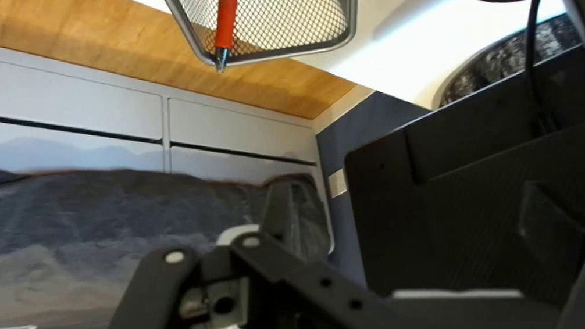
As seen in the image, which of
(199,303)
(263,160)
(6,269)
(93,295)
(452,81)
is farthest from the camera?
(263,160)

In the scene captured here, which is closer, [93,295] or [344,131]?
[93,295]

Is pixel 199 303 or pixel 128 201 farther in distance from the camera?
pixel 128 201

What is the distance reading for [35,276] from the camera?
1.217 m

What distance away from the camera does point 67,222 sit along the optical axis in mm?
1271

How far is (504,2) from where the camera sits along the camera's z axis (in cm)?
41.5

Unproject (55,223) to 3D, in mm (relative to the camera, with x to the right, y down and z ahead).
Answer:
(-656, 163, 1252)

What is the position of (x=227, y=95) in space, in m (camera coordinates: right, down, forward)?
(-0.301, -0.325, 2.005)

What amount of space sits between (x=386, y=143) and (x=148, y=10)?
130.0 cm

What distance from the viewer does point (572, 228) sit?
0.400 feet

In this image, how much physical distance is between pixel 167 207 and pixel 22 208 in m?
0.398

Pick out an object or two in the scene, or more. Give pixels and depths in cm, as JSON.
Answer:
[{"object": "pen", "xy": [227, 15], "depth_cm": 24.9}]

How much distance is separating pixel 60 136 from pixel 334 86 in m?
1.165

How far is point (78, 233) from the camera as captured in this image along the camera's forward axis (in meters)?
1.276

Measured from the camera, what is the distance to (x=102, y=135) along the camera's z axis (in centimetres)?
154.5

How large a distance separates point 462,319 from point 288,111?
2168 millimetres

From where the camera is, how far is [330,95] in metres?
2.124

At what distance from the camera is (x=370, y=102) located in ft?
6.176
